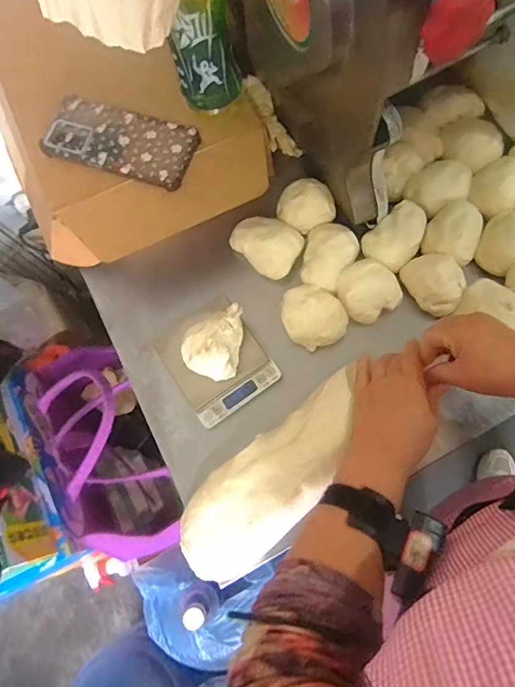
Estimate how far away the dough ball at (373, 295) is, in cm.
54.6
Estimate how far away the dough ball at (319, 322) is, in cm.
54.1
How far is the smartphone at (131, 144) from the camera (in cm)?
52.2
